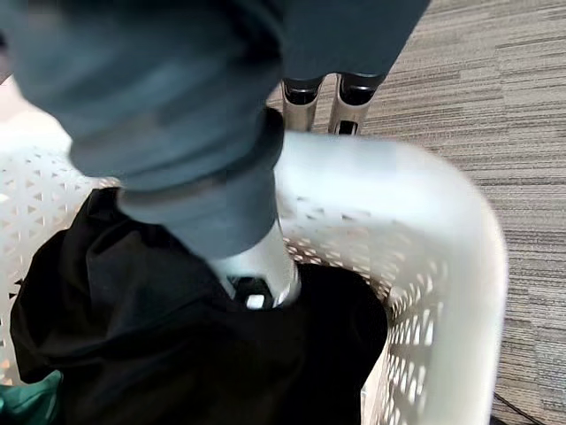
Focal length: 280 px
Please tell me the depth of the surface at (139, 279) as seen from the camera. 0.131 metres
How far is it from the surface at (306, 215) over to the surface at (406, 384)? 0.071 metres
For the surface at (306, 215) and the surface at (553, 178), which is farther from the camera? The surface at (553, 178)
